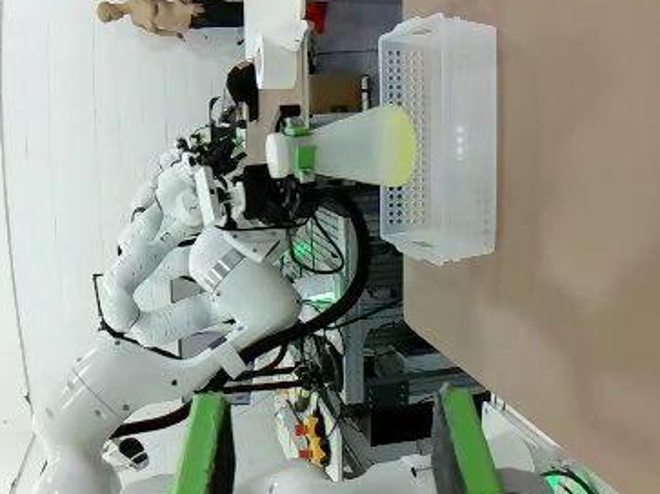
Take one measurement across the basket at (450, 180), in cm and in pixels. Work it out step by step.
True size ≈ 27.9 cm
Edges: (437, 15), (440, 262)
Size in pixels = √((440 - 437)² + (262 - 15)²) = 247 px
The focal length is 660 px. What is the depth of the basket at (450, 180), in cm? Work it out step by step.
Distance from the camera = focal length × true size / size in pixels = 660 × 27.9 / 247 = 74.6 cm
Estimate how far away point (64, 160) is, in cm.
417.8
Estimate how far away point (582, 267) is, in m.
0.591
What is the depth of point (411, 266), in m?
1.027
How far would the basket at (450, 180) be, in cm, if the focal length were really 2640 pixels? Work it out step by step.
Distance from the camera = focal length × true size / size in pixels = 2640 × 27.9 / 247 = 298.2 cm
